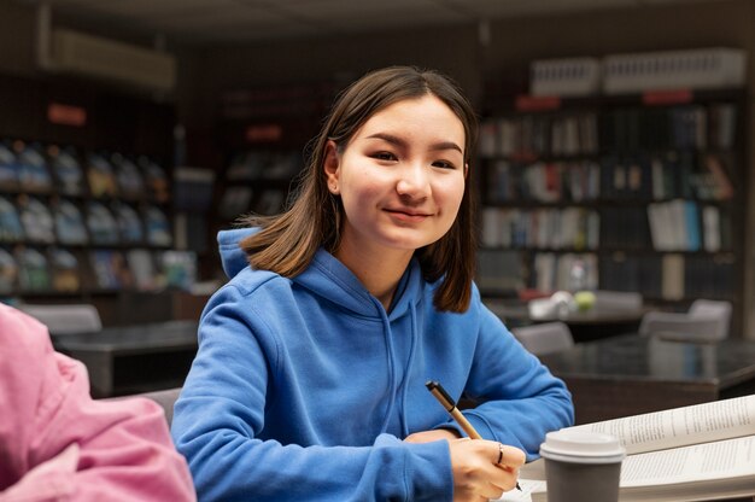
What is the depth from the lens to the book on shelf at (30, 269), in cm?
748.4
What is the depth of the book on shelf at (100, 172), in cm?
810.2
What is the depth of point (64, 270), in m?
7.758
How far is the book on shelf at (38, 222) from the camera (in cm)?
755.5
